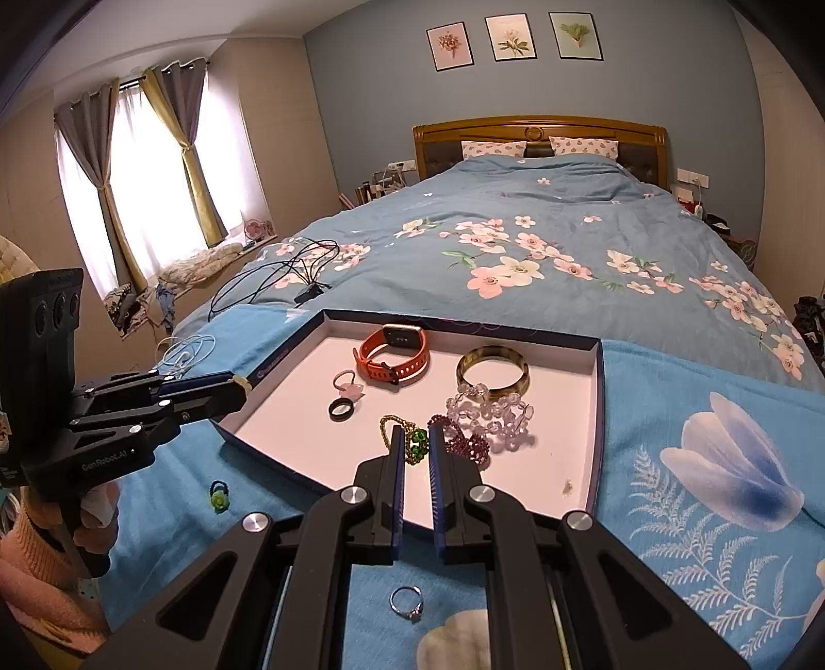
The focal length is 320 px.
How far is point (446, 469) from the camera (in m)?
0.09
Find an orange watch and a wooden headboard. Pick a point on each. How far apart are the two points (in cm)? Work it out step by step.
Orange watch: at (393, 336), depth ≈ 31.4 cm
Wooden headboard: at (643, 152), depth ≈ 124.1 cm
Difference in the image plane ≈ 188.0 cm
Depth difference = 124.1 − 31.4 = 92.7 cm
Straight-line distance = √(difference in the image plane² + depth difference²) = √(188.0² + 92.7²) = 209.6 cm
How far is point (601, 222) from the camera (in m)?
0.83
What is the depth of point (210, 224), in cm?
195.9
